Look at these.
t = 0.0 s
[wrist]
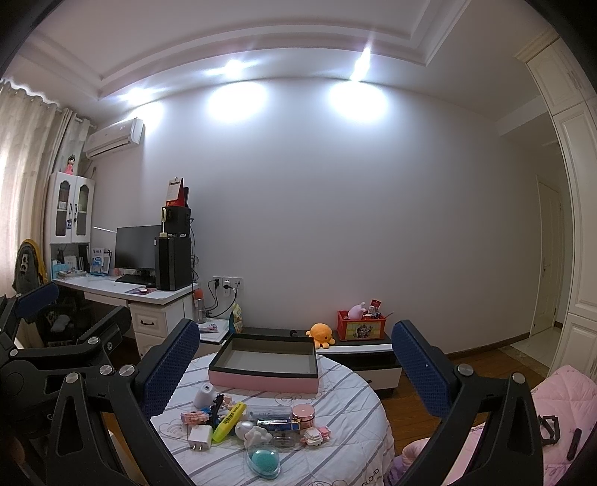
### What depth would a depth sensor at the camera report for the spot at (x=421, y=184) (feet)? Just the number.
5.3

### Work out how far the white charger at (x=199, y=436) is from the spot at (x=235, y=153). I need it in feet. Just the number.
5.9

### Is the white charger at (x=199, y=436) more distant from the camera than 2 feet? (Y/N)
N

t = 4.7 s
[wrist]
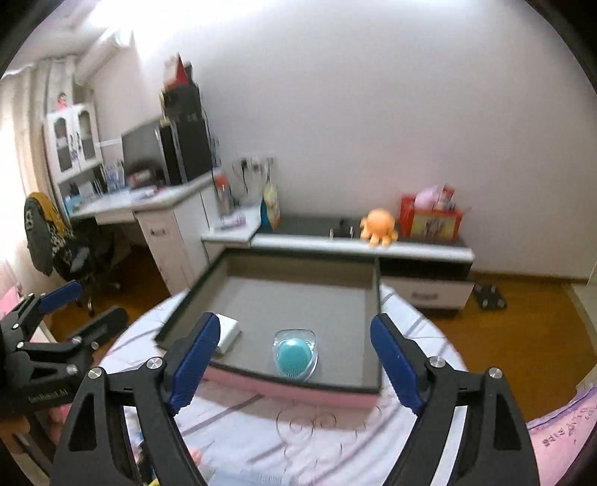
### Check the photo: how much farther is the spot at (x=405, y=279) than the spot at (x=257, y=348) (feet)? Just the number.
2.3

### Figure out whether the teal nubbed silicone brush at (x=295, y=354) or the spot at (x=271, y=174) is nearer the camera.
teal nubbed silicone brush at (x=295, y=354)

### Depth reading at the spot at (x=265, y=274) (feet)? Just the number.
1.4

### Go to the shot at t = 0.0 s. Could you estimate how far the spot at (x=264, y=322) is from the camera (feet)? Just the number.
5.6

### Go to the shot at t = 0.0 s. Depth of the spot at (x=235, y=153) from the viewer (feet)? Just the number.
5.4

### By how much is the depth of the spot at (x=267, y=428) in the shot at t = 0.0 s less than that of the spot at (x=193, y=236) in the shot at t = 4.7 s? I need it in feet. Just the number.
2.7

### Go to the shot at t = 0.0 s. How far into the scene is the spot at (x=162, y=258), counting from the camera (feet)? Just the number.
4.4

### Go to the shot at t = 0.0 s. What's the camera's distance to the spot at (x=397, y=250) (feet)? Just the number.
5.4

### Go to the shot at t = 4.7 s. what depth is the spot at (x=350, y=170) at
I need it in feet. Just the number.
3.9

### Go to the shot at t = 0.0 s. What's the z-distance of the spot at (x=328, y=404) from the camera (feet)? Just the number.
1.4

